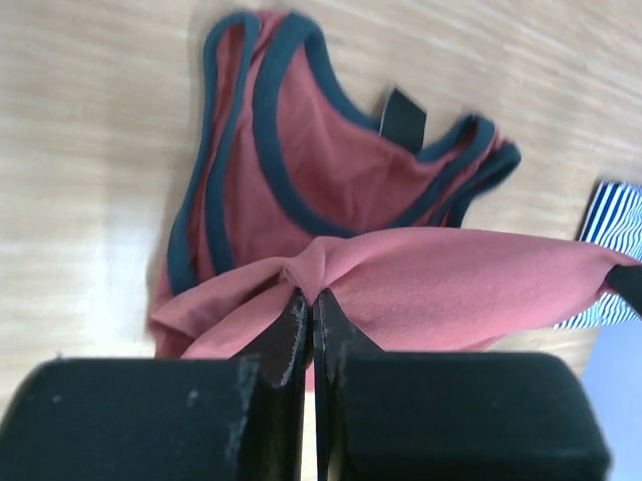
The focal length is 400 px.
Between point (563, 70) and point (86, 292), what's the distance? Use cm.

45.7

Judging from the image, how far is point (527, 168) from point (547, 287)? Use cm.

22.6

What's farther from the viewpoint: point (14, 352) or point (563, 70)?

point (563, 70)

From the camera's point of view, is point (527, 168) more than 20 cm away? Write 1 for yes and 0 for no.

1

How much distance lies between point (517, 28) and point (350, 78), point to point? Use cm.

17.5

